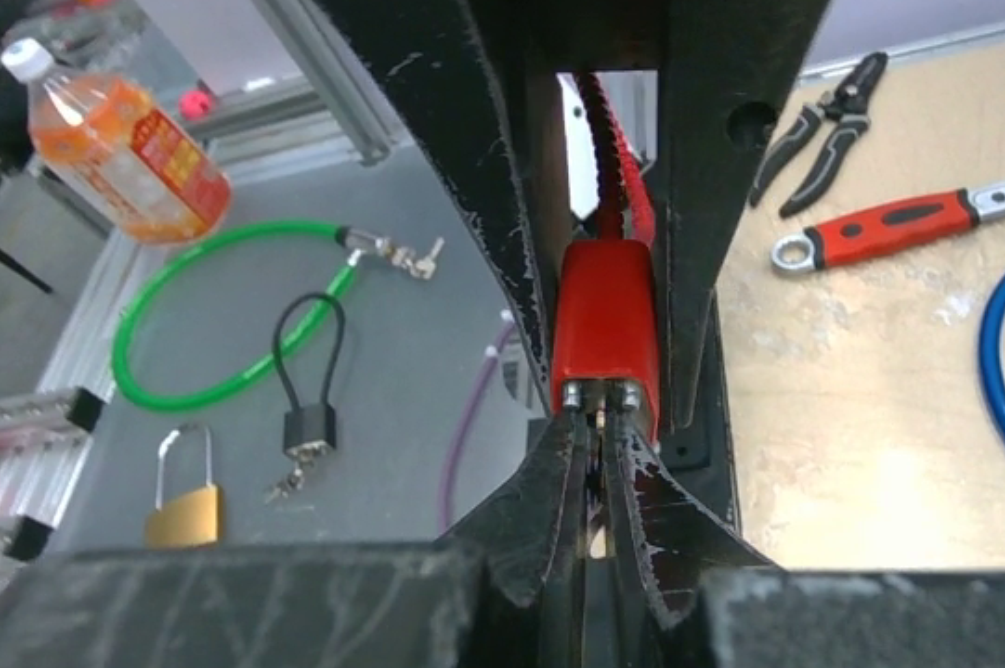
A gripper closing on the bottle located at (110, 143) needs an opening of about 4.0 in.
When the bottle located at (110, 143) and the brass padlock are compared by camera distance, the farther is the bottle.
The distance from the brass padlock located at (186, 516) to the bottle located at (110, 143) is 12.4 in.
